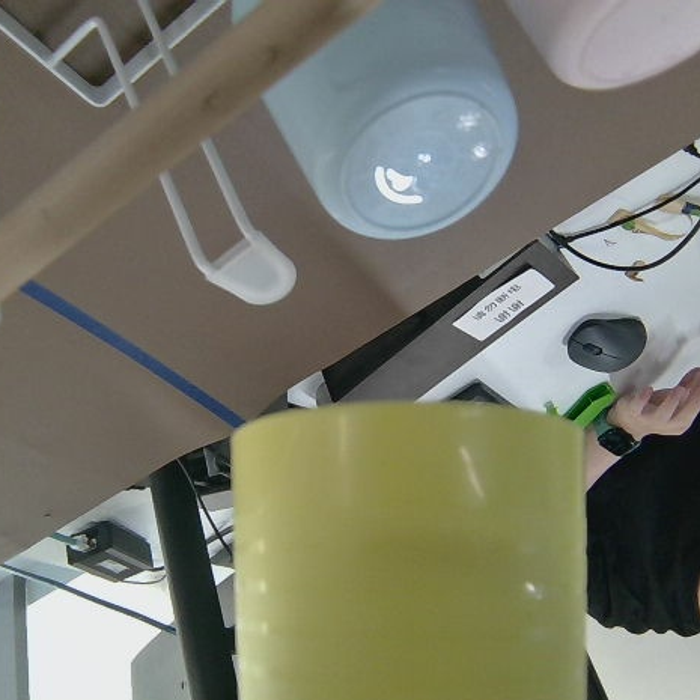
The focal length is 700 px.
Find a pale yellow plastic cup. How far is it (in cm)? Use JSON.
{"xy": [410, 557], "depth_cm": 9.1}
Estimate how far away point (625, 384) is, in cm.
92.6
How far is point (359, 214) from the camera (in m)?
0.19
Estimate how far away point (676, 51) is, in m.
0.19
